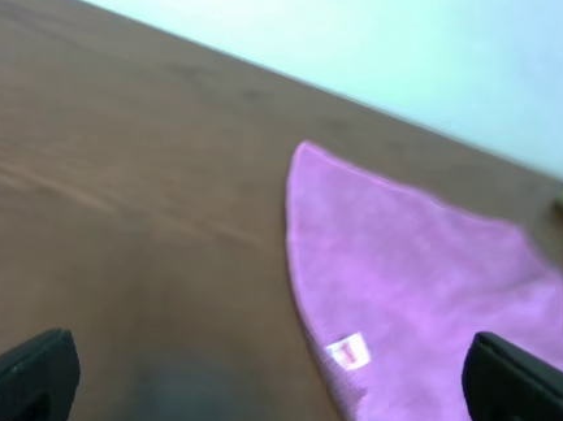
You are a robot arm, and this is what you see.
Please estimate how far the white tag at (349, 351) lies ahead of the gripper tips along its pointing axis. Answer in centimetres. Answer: That'd be 15 centimetres.
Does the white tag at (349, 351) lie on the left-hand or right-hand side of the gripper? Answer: Easy: right.
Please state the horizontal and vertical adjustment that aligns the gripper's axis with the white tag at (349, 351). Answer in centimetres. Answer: The gripper should go 6 centimetres right and 15 centimetres down.
